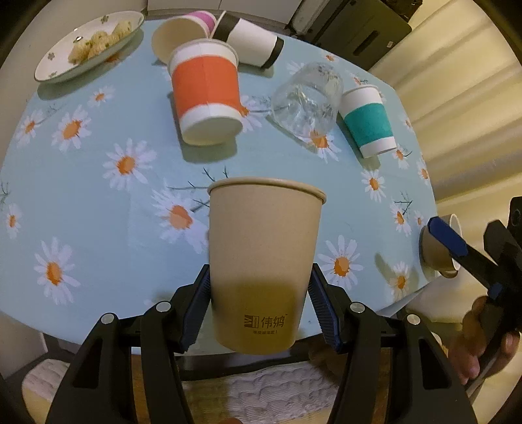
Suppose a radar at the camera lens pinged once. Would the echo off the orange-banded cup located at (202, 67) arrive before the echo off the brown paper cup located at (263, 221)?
no
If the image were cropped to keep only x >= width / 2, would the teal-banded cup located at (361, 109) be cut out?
no
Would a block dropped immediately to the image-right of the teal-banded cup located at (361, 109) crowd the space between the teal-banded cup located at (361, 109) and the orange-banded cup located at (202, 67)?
no
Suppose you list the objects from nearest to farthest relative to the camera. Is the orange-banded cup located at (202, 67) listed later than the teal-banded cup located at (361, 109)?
no
